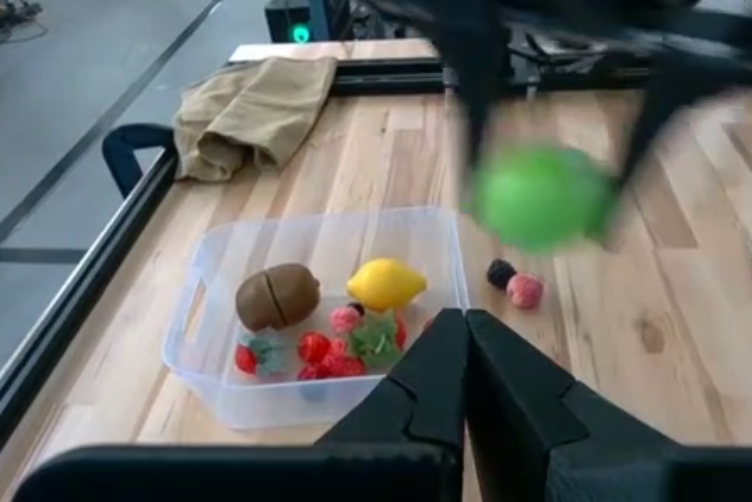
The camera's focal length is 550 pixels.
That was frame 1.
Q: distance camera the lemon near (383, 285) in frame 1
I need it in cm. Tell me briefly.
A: About 42.7 cm.
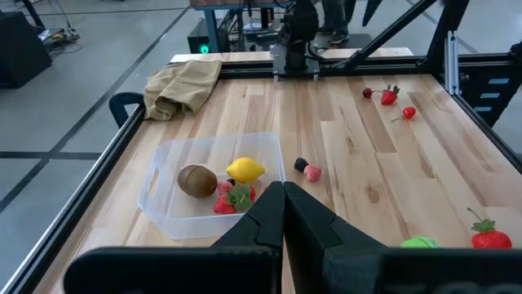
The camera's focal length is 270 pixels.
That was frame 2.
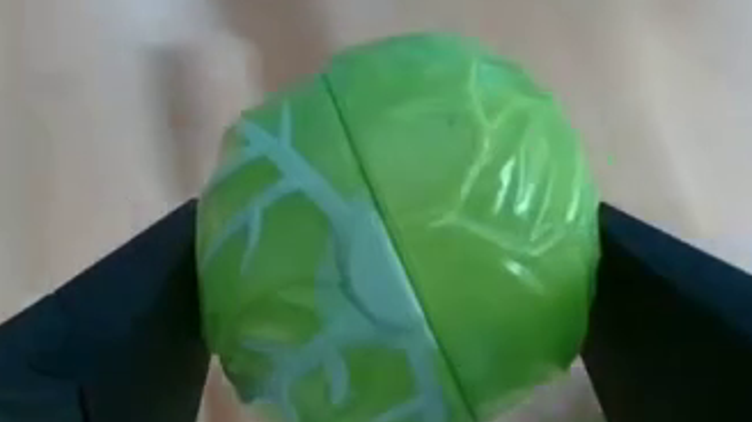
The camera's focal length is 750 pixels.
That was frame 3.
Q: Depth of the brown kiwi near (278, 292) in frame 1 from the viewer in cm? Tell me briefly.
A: Somewhere near 42.8 cm.
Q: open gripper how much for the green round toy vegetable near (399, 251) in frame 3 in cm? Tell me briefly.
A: 5.0 cm
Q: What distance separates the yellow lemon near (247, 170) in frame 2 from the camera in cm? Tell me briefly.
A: The yellow lemon near (247, 170) in frame 2 sits about 42.9 cm away.
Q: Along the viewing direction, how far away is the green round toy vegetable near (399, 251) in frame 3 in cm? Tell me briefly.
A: It's roughly 7.8 cm from the lens.
